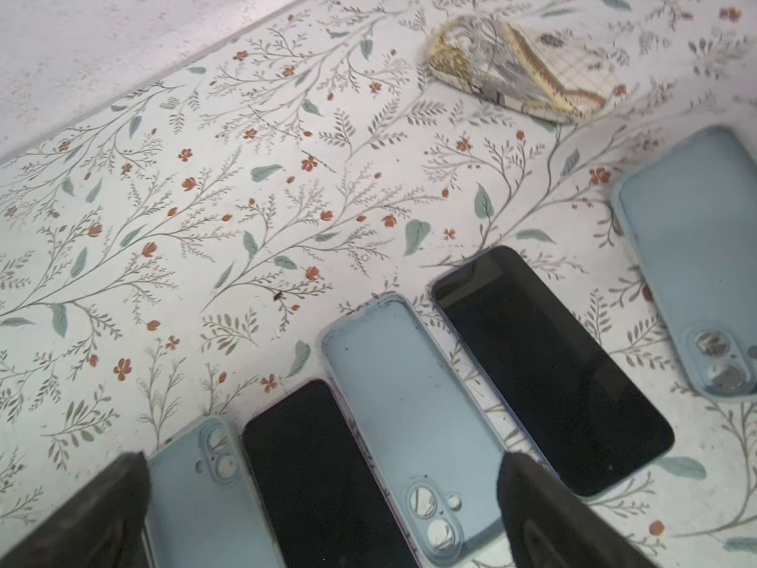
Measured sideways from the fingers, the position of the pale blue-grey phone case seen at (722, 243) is 10.3 inches to the right.
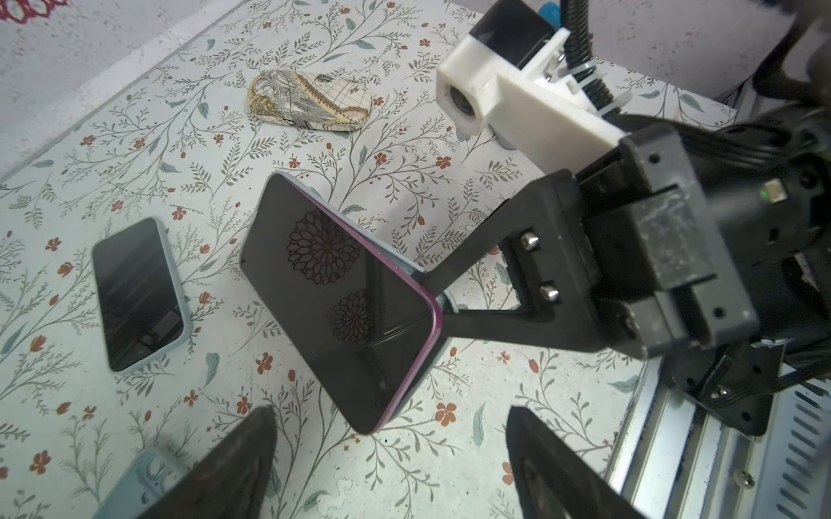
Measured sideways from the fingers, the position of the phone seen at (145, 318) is 9.3 inches to the left.
